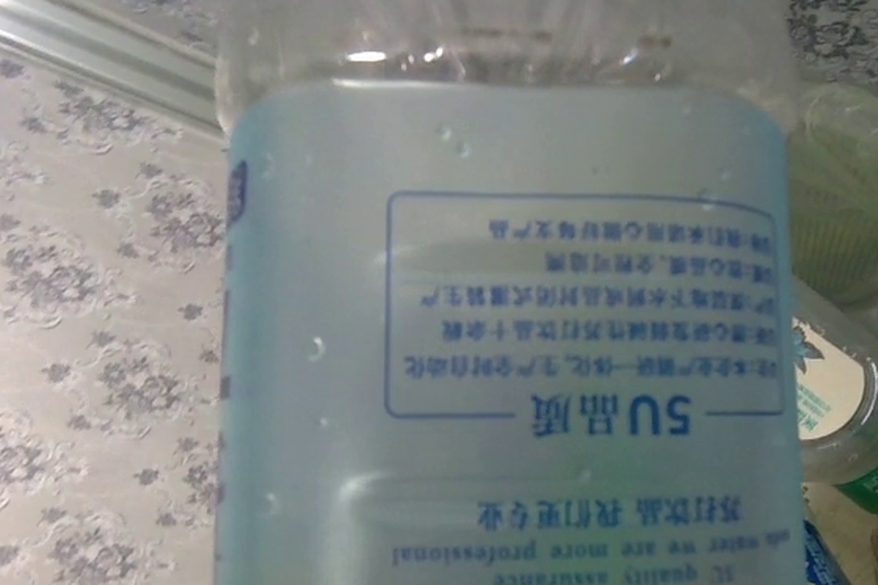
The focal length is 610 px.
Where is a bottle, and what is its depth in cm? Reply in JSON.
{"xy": [510, 508], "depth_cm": 5.4}
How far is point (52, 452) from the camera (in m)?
0.386
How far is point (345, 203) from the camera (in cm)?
5.7
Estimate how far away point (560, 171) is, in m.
0.059
